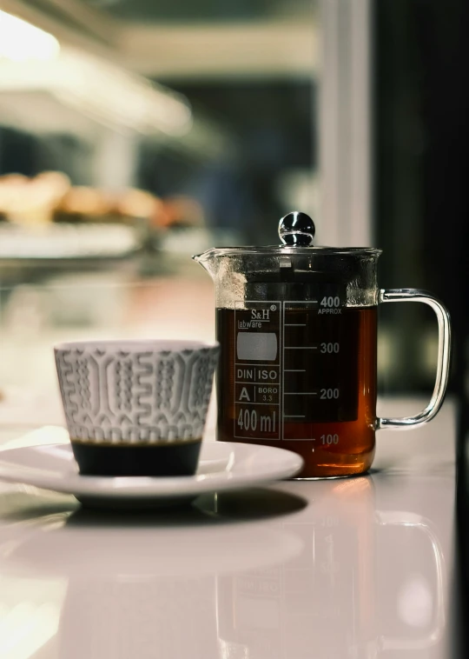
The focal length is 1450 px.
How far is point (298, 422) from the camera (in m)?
0.719
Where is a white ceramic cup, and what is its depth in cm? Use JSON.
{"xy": [135, 404], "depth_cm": 64.5}
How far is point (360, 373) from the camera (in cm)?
73.6
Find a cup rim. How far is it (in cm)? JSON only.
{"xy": [137, 344], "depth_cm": 64.9}
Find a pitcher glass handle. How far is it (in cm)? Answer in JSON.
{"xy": [440, 355], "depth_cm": 77.3}
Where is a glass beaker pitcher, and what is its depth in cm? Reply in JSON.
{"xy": [307, 348], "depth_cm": 72.3}
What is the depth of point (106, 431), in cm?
64.8
